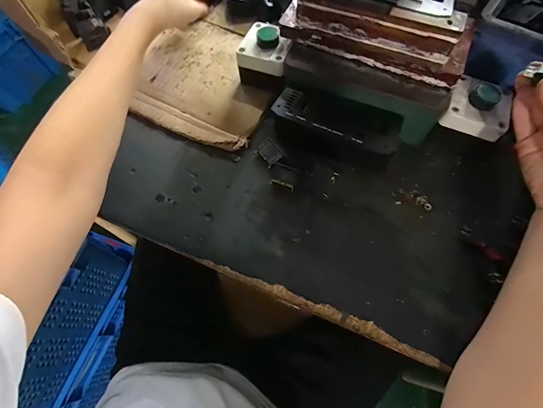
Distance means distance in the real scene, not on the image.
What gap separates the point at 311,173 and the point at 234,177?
0.095m

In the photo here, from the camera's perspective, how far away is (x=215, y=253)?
0.325m

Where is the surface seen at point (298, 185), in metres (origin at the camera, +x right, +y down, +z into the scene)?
(0.032, -0.022, 0.353)

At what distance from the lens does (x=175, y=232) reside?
334mm

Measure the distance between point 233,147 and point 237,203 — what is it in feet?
0.253

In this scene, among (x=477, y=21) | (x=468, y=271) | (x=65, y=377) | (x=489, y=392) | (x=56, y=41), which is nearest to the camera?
(x=489, y=392)

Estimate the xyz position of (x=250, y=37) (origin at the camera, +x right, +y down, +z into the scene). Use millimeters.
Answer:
(-28, -219, 389)

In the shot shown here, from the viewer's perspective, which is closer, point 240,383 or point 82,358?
point 240,383

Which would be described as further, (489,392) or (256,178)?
(256,178)

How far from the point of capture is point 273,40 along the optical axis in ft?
1.247

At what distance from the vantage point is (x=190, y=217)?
13.54 inches

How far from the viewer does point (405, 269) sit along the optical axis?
1.035 feet

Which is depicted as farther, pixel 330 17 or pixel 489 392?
pixel 330 17

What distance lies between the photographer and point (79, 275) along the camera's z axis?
1.955ft

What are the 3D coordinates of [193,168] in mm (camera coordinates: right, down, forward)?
(-99, -45, 374)

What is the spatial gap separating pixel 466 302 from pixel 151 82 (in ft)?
1.552

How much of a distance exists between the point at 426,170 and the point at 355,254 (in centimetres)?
14.1

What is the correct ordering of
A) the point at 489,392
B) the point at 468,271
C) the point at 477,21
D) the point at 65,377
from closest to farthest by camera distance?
the point at 489,392
the point at 468,271
the point at 477,21
the point at 65,377

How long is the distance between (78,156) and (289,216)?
0.212 meters

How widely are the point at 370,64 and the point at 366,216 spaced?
17.8 centimetres

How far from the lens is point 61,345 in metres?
0.609

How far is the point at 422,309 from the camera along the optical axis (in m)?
0.300

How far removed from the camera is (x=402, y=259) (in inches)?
12.55
